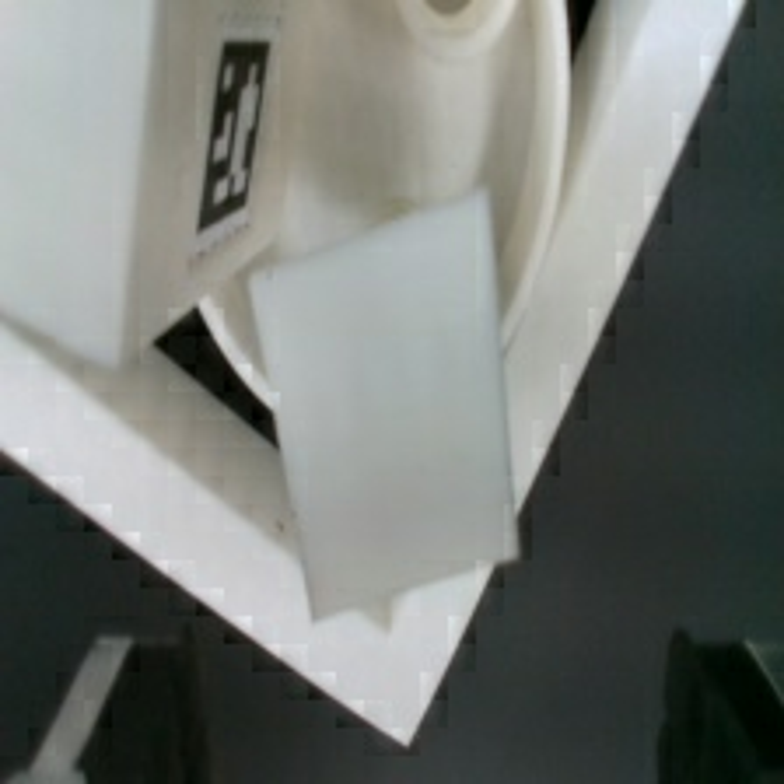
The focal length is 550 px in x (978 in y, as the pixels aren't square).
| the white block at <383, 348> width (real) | 33 mm. |
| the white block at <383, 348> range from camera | 81 mm. |
